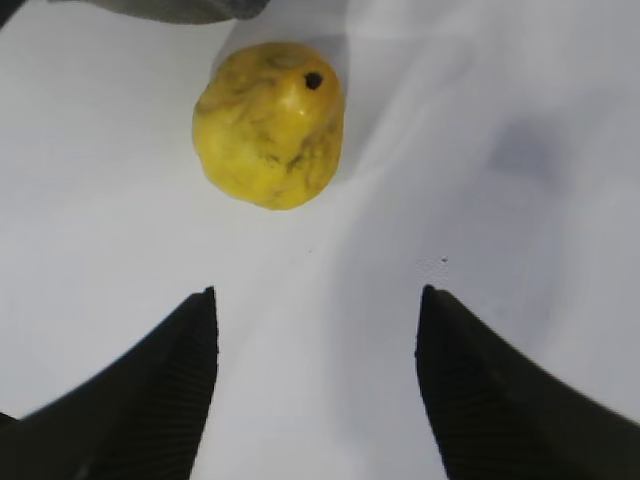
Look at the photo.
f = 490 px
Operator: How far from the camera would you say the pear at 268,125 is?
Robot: Roughly 0.181 meters.
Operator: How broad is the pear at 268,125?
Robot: Maybe 0.064 meters.
